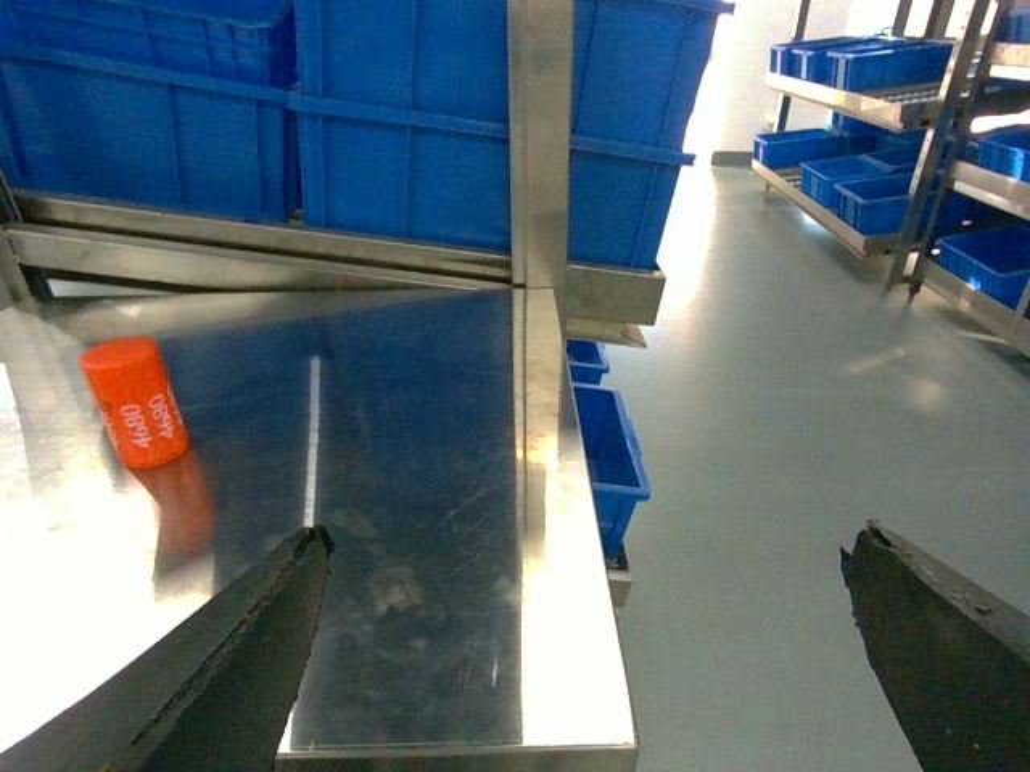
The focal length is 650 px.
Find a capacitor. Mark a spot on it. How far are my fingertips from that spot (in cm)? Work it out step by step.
Where the fingertips would meet: pixel (580, 545), depth ≈ 10.1 cm
Capacitor: pixel (137, 404), depth ≈ 43.9 cm
Forward = object depth − fingertip depth = 43.9 − 10.1 = 33.8 cm
Right of the fingertips ≈ -27.3 cm
Down from the fingertips ≈ -2.0 cm
Total distance = √(forward² + right² + down²) = √(33.8² + (-27.3)² + (-2.0)²) = 43.5 cm
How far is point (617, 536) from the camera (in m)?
1.122
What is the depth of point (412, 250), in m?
0.788
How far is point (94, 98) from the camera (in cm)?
77.1
